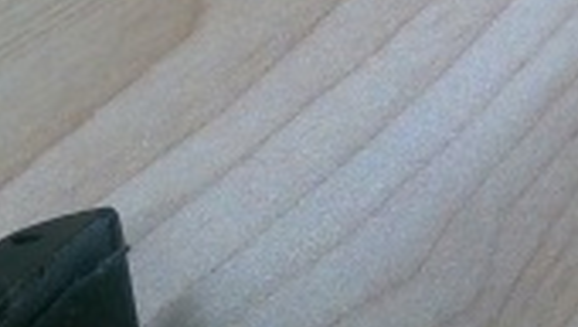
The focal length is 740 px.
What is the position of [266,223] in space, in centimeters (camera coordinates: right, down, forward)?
(-0.3, 0.9, 11.1)

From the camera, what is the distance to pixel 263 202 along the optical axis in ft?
0.369

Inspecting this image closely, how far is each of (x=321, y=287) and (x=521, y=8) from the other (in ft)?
0.190

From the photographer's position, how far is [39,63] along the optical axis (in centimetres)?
13.2

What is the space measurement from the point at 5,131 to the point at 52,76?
0.011 m

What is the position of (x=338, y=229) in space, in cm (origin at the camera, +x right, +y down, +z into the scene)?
(0.7, 1.0, 10.8)

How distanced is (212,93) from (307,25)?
0.019m

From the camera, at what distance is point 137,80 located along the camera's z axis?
127mm

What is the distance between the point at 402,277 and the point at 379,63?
37 millimetres

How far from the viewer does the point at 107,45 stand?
132mm

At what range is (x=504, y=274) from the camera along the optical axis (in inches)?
3.93

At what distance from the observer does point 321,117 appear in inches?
4.63

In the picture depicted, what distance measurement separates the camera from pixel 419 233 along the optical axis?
0.345ft

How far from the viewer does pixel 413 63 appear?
120 millimetres

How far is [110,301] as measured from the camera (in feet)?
0.287

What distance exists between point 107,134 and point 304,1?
0.126ft

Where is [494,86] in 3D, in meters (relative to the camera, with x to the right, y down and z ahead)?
(0.033, -0.012, 0.115)

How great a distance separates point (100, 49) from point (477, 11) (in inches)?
2.44
